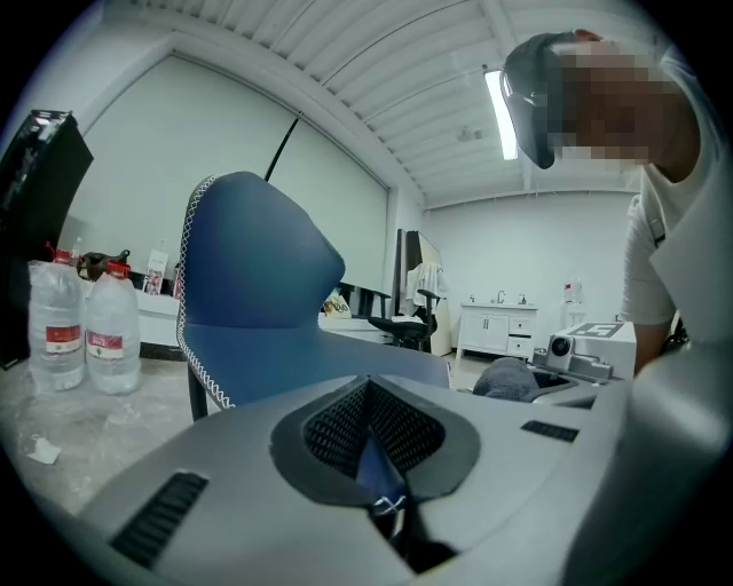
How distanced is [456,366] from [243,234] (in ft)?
7.429

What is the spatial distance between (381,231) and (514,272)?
2269mm

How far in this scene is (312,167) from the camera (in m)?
1.661

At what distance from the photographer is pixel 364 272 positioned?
2.361 meters

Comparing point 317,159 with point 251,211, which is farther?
point 317,159

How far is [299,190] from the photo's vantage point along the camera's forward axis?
5.178 ft

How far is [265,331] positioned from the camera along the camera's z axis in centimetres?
35.1

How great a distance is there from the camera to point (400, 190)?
2666 mm

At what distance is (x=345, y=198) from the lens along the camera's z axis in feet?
6.748

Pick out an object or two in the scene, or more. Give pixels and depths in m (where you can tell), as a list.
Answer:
- cloth [510,379]
- chair [253,287]: 0.343 m
- leg [197,402]

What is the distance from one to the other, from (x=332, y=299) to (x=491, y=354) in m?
2.441

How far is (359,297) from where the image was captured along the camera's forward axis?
2.363 metres

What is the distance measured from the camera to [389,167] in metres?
2.381

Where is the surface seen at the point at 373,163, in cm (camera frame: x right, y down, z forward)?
(10.1, -195.8, 223.0)

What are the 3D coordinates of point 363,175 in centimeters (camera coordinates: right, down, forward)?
(-5.4, -177.3, 230.3)

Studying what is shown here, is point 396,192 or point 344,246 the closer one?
point 344,246

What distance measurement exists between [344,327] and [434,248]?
2.186 meters

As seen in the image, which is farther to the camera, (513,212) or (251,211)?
(513,212)
